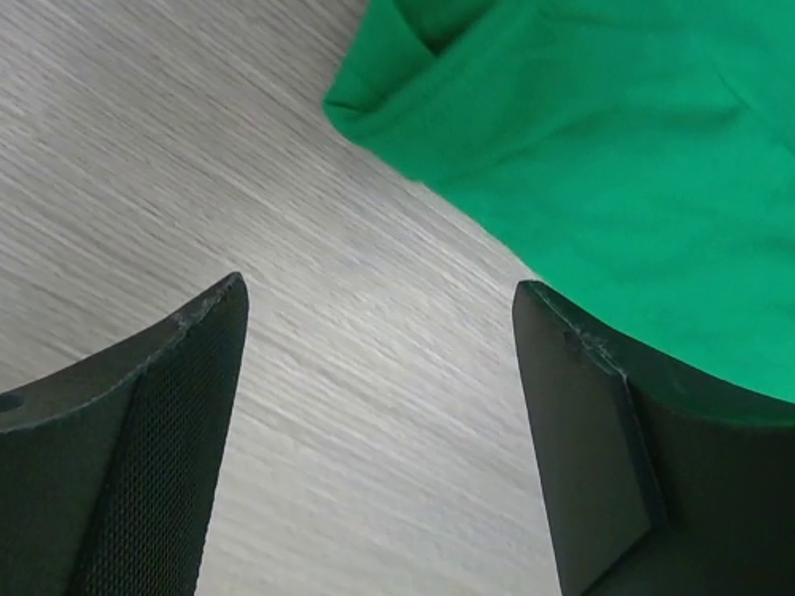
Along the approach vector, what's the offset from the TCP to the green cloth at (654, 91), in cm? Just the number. 6.1
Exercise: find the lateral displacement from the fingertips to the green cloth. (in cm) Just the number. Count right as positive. 7.8
